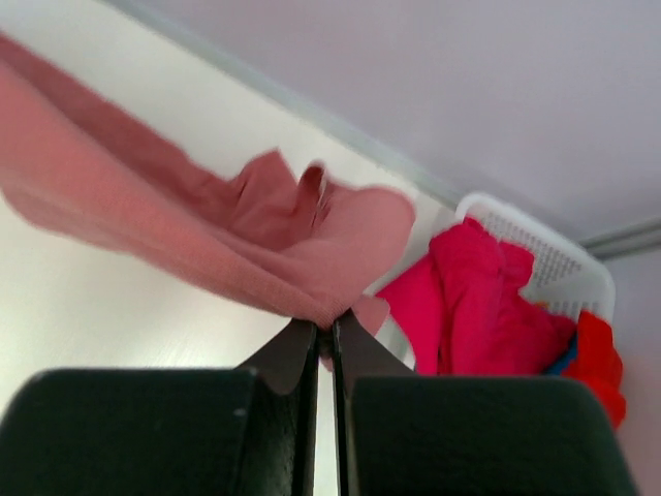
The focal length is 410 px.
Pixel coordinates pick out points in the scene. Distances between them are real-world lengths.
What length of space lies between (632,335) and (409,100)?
1.336ft

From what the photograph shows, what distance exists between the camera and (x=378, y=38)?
1.451ft

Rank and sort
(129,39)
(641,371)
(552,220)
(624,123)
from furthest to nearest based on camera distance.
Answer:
(552,220) → (129,39) → (641,371) → (624,123)

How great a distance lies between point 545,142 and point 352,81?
24.7 cm

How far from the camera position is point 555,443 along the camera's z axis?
30 millimetres

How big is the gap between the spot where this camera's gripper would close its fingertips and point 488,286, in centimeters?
34.0

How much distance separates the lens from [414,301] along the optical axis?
0.432 m

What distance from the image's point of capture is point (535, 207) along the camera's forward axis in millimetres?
592

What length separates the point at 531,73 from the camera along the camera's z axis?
40.4cm

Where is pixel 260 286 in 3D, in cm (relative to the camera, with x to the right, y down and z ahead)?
(-2.3, 1.3, 13.2)

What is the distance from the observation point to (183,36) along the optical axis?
564 mm

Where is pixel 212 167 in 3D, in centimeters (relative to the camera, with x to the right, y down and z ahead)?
(-15.8, -10.5, 53.2)

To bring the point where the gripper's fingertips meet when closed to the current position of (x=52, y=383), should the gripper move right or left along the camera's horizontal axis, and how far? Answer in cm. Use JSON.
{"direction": "left", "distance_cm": 2.0}

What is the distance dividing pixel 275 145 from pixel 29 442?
0.561 meters

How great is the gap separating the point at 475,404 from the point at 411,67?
48.7 centimetres

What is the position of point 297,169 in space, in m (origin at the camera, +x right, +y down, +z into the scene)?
(-0.048, -0.108, 0.565)

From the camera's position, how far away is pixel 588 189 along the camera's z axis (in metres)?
0.516

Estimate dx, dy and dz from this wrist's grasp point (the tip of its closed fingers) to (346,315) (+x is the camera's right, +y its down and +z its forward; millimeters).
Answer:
(7, 1, -34)

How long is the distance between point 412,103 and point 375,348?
1.554 feet

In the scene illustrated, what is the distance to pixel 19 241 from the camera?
44.9 centimetres

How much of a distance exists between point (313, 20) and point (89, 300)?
0.407 m

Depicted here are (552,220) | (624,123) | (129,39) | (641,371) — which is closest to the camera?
(624,123)

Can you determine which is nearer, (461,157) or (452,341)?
(452,341)

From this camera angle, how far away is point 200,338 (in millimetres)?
479

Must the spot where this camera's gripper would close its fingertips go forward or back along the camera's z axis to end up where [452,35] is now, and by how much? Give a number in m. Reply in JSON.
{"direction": "forward", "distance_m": 0.254}

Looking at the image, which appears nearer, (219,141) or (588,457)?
(588,457)
